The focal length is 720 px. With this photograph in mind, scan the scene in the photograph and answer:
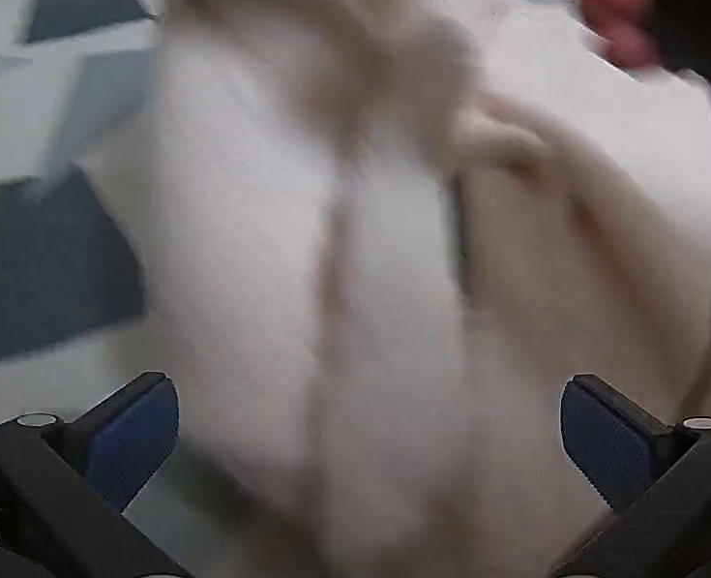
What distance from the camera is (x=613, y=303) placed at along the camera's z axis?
0.287 meters

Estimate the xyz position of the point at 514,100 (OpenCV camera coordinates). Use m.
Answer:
(0.088, -0.103, 0.384)

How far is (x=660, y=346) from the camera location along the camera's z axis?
0.907 ft

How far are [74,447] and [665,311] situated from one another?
249 mm

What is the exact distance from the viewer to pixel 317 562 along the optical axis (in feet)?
0.726

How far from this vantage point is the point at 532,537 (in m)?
0.223

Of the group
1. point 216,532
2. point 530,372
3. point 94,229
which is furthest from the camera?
point 94,229

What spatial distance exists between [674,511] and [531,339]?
0.199 meters

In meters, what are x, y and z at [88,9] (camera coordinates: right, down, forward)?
(-0.207, -0.210, 0.500)

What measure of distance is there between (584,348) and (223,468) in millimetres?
142

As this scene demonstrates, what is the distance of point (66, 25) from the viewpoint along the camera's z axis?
1.578 feet

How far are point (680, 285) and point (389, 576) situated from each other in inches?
6.90

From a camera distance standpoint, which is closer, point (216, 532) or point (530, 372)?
point (216, 532)

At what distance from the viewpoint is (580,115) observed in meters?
0.392

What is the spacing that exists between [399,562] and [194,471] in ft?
0.252

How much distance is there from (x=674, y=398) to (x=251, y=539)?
0.544 ft

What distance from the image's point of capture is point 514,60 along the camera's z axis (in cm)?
43.2

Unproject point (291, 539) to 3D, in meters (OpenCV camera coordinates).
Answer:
(-0.021, 0.082, 0.227)

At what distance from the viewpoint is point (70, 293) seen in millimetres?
300

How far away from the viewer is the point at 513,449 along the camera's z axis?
24.3cm

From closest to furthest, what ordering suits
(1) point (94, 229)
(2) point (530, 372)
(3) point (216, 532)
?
(3) point (216, 532) → (2) point (530, 372) → (1) point (94, 229)
